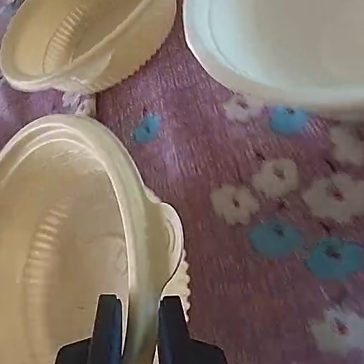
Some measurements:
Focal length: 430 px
**Question:** Please report the distance between the lens and the cream bowl at (x=56, y=258). Answer in inches. No need to be exact.
**Answer:** Around 7 inches

**Question:** Estimate the distance between the camera and the spot at pixel (x=142, y=239). Answer in inches. No need to be exact.
**Answer:** Around 5 inches

**Question:** What's the z-distance of the spot at pixel (x=265, y=7) from the camera, in inches? No need to be exact.
**Answer:** Around 8 inches

**Question:** Which one is deeper in the image, the spot at pixel (x=333, y=195) or the spot at pixel (x=227, y=134)?
**Answer:** The spot at pixel (x=227, y=134)

**Question:** Is the spot at pixel (x=250, y=324) more remote from the camera than the spot at pixel (x=150, y=119)?
**Answer:** Nope

**Question:** How far away from the viewer does the spot at pixel (x=230, y=61) sit, in inches? No need to be exact.
**Answer:** Around 7 inches

**Question:** So how far is the cream bowl at (x=56, y=258) from the spot at pixel (x=230, y=61), in inches? No need to be exact.
**Answer:** Around 4 inches

